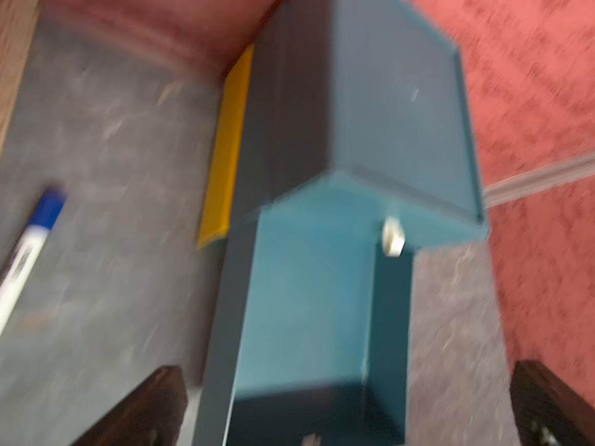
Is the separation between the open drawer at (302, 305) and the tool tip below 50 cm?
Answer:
yes
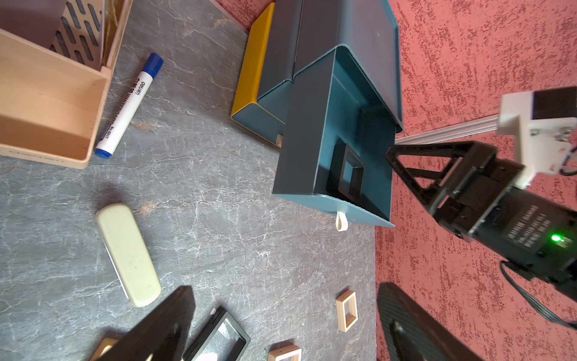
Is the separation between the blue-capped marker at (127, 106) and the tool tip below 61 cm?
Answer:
yes
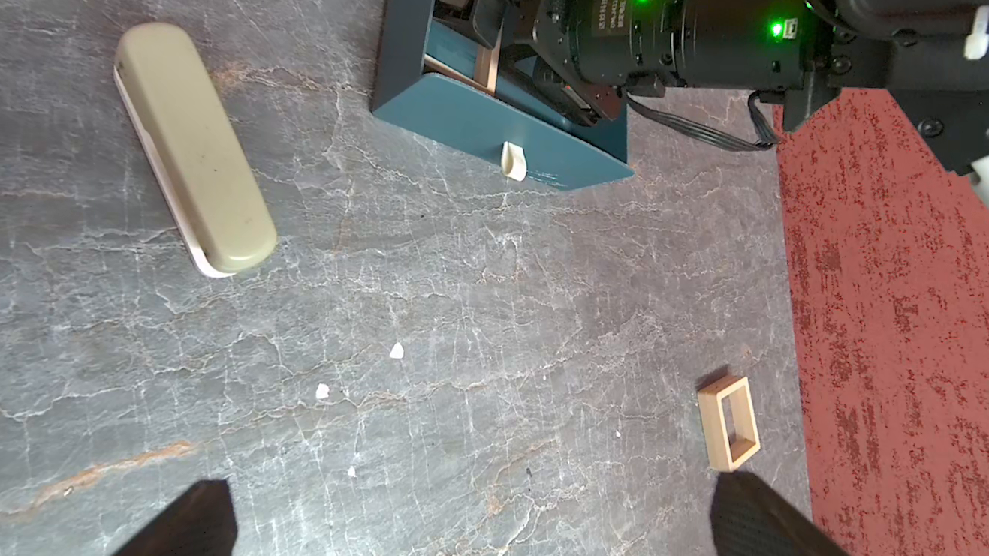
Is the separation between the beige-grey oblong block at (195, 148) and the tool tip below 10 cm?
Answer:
no
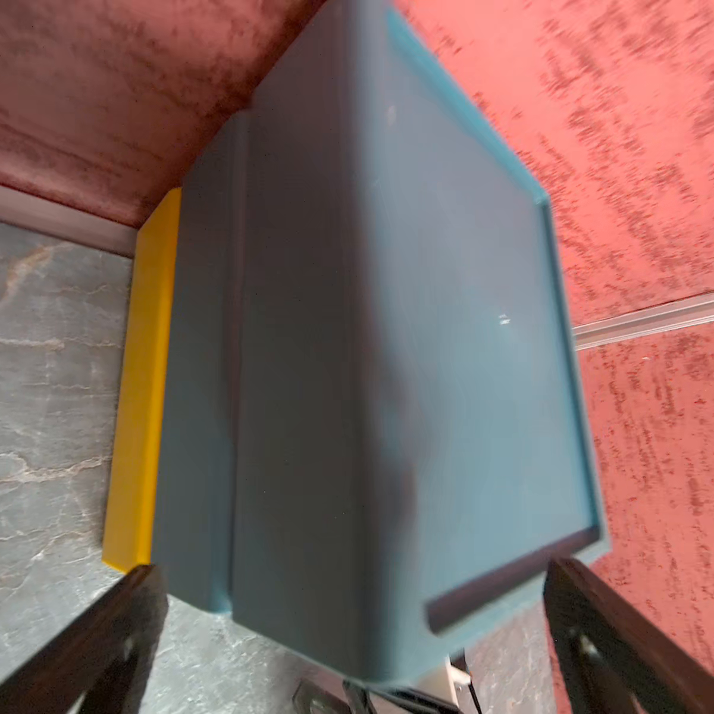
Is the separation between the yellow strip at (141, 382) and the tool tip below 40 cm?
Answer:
yes
